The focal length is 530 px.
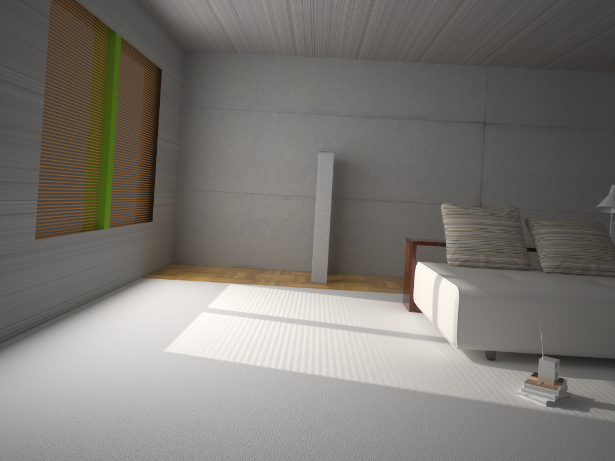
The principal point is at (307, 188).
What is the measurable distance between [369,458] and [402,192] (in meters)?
5.69

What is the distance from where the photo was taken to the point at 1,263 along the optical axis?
3524mm

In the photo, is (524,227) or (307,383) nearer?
(307,383)

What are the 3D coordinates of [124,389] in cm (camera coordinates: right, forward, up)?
(-100, 289, -110)

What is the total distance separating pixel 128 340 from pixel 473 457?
8.16ft

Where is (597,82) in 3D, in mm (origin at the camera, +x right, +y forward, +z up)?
(4221, 7718, 1535)

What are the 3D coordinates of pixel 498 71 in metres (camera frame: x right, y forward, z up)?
(2.79, 7.74, 1.71)

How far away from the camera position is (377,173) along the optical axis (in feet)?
25.5

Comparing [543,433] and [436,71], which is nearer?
[543,433]

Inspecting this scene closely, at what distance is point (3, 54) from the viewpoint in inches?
134

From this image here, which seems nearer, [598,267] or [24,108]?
[24,108]

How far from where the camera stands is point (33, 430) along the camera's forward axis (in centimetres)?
236

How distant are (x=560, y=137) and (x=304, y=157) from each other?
147 inches

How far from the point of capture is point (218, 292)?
227 inches

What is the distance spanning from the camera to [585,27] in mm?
5861

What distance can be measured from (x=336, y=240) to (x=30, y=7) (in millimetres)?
5111

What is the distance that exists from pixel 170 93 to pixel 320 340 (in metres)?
4.42

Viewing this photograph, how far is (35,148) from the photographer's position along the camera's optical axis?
3857mm

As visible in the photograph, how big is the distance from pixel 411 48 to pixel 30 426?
20.0 feet

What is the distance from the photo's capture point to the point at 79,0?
14.5ft

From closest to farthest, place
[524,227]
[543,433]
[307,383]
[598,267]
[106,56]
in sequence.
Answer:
[543,433]
[307,383]
[598,267]
[106,56]
[524,227]

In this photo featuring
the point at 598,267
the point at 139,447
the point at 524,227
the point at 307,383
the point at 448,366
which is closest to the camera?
the point at 139,447

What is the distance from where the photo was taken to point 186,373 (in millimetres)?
3202
